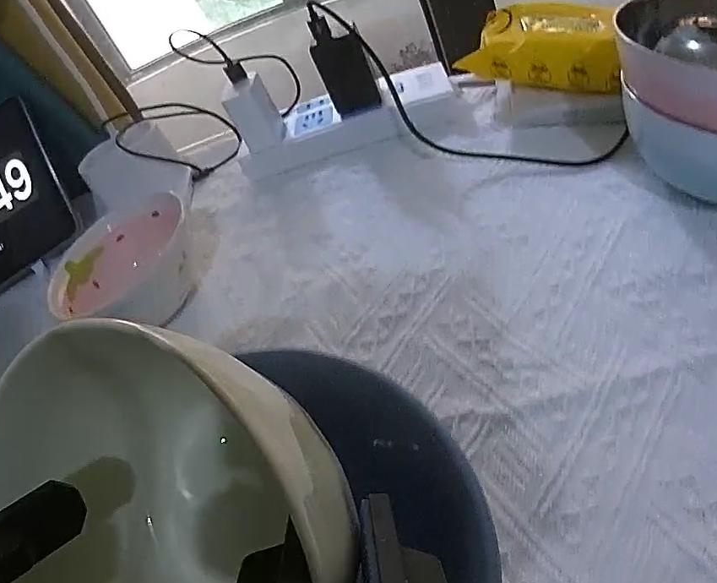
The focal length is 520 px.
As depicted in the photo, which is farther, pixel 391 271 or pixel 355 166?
pixel 355 166

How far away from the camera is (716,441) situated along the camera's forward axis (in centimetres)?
17.6

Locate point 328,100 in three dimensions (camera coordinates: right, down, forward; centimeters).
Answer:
(-2.5, -17.0, 44.1)

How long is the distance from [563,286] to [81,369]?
0.23 meters

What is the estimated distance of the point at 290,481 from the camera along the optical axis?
3.49 inches

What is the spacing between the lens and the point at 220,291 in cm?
35.2

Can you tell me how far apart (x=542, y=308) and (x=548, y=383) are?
0.146 feet

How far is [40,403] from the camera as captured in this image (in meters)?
0.13

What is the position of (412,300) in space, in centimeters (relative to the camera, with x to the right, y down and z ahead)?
(3.0, 0.5, 28.8)

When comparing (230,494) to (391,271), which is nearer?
(230,494)

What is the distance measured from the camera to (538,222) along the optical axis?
11.68 inches

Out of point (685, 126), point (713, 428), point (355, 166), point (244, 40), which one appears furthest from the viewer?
point (244, 40)

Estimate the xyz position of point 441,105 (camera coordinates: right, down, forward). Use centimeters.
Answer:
(6.6, -14.9, 39.2)

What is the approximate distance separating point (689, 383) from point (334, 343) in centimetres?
18.6

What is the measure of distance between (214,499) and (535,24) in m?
0.38

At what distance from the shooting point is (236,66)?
0.39 metres

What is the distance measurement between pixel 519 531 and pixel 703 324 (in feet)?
0.45

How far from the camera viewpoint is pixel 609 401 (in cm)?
20.8

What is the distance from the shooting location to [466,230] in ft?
1.02

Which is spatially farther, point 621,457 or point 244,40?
point 244,40

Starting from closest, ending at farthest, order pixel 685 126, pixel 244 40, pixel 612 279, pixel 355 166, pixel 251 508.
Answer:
pixel 251 508 → pixel 685 126 → pixel 612 279 → pixel 355 166 → pixel 244 40

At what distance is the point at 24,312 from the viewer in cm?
43.8

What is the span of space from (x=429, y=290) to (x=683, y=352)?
0.462 ft
